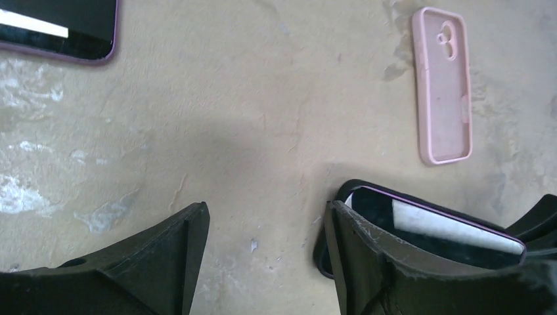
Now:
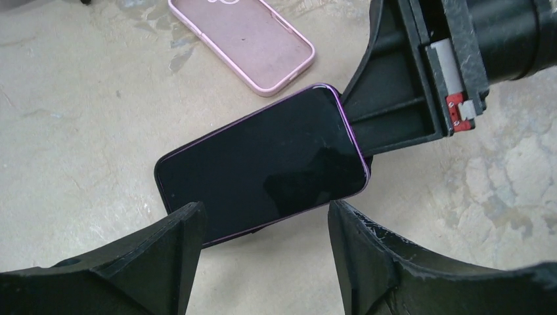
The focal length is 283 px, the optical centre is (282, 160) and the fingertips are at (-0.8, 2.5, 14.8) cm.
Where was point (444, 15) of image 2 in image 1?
out of view
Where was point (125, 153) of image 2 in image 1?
[315, 123]
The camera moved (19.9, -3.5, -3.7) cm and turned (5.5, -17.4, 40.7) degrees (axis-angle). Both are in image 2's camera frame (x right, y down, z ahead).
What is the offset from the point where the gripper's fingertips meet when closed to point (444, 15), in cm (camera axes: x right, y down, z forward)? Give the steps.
Match in image 1: out of view, so can't triangulate
Depth by eye ≈ 14.4 cm
Right of the camera = (x - centre x) * depth / focal length = (444 - 282) * 14.4 / 283 = 8.2 cm
Down from the camera = (y - centre y) * depth / focal length = (15 - 160) * 14.4 / 283 = -7.4 cm
Offset = (right, down, depth) - fingertips = (8.2, -7.4, 14.4) - (-0.8, 2.5, 14.8) = (9.0, -9.9, -0.4) cm
Would closing now pinch that exact spot? no
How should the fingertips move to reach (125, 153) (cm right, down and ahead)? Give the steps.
Match in image 1: (315, 123)
Lens distortion: small
Without the rotation = (315, 123) rotated by (-5.5, 17.4, -40.7) degrees = (374, 103)
Disparity in x = 374 - 125 = 249 px
Pixels from centre = 374 - 282 = 92 px
Depth = (focal length * move right - pixels from centre * move ahead) / disparity = (283 * 19.9 - 92 * (-3.7)) / 249 = (5631.7 - (-340.4)) / 249 = 5972.1 / 249 = 24.0 cm
Right of the camera ≈ -13.5 cm
Down from the camera ≈ -0.6 cm
Offset = (right, down, depth) - fingertips = (-13.5, -0.6, 24.0) - (-0.8, 2.5, 14.8) = (-12.7, -3.1, 9.2) cm
Would closing now pinch that exact spot? no
